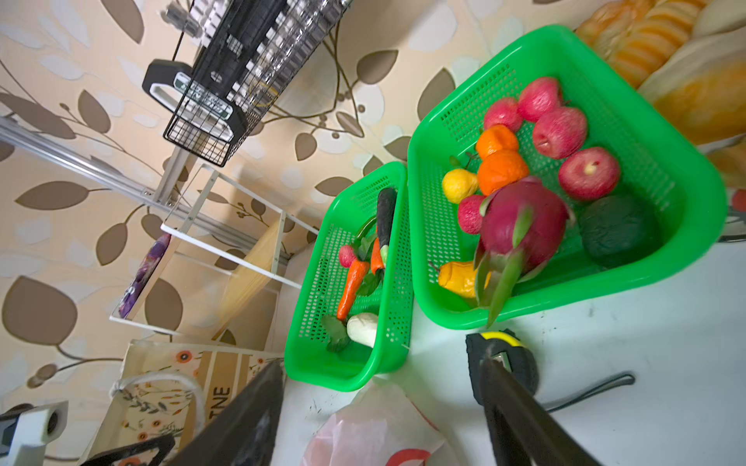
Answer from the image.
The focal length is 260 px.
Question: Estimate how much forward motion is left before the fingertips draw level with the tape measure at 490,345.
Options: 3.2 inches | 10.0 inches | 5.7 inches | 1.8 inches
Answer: 5.7 inches

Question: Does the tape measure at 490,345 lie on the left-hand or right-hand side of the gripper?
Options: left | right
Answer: right

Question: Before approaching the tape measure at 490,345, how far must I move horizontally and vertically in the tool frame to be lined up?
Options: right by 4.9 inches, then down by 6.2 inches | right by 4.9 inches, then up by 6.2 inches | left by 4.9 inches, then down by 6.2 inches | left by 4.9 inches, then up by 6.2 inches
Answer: right by 4.9 inches, then down by 6.2 inches

